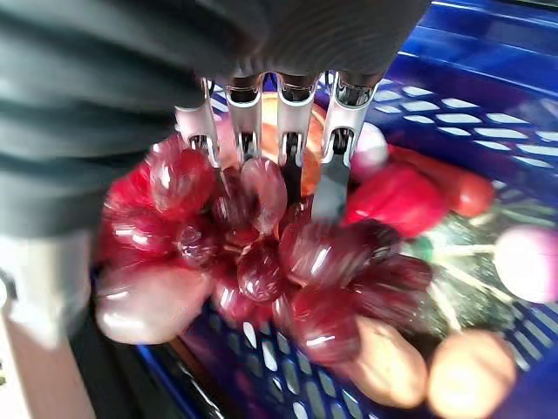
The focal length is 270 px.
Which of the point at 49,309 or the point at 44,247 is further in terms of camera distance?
the point at 49,309

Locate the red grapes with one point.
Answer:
(261, 253)

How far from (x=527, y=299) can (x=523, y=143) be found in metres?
0.18

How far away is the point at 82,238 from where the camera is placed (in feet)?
0.27

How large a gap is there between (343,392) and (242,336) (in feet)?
0.36

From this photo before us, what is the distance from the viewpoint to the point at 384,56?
0.236 ft

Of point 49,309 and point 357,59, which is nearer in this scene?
point 357,59

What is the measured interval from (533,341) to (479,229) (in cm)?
12.1

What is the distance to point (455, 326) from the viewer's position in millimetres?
300

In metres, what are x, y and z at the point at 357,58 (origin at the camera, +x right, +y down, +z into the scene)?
(0.024, -0.042, 0.070)

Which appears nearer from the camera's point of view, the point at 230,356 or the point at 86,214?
the point at 86,214

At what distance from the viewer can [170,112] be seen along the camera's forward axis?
2.38 inches

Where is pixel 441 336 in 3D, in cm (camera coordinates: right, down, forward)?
(19.2, 12.4, 30.0)

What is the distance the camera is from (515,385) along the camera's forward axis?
25.7cm

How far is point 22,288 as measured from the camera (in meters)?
0.10

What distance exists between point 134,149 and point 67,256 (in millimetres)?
52

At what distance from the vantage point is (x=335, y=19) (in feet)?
0.20

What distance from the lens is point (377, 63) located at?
0.242 ft
